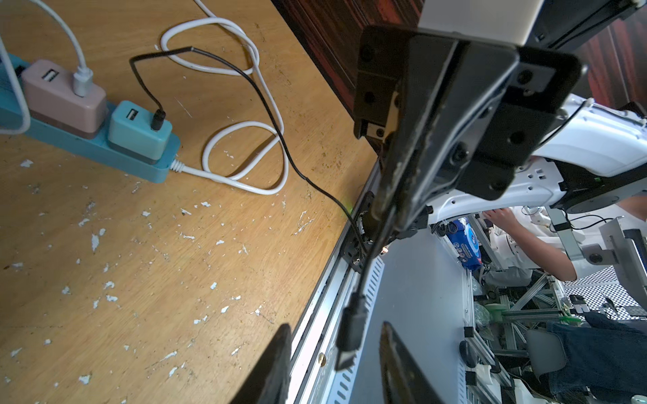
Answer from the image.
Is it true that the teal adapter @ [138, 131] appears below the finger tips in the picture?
no
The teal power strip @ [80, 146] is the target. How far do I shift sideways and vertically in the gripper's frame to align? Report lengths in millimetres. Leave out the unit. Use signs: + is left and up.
236, 38
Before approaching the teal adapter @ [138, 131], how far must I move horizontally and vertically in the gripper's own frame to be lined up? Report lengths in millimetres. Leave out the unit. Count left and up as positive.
169, 52
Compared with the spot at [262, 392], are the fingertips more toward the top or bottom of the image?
top
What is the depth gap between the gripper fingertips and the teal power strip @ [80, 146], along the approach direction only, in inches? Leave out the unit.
5.9
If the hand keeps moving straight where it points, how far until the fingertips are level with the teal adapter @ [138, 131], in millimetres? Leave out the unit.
143
